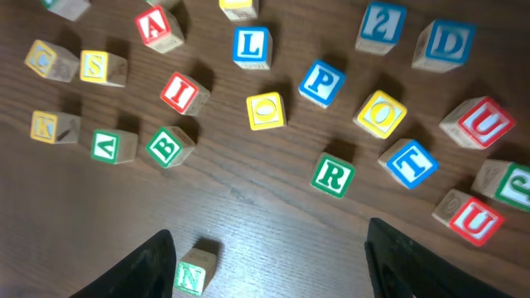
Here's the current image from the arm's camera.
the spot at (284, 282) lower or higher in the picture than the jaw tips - lower
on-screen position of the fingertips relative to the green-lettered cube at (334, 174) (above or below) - below
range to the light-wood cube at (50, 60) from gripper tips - 0.309 meters
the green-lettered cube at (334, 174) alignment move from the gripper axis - 0.061 meters to the right, 0.045 meters down
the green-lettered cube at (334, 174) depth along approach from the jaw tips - 0.128 meters
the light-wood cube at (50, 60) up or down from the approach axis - up
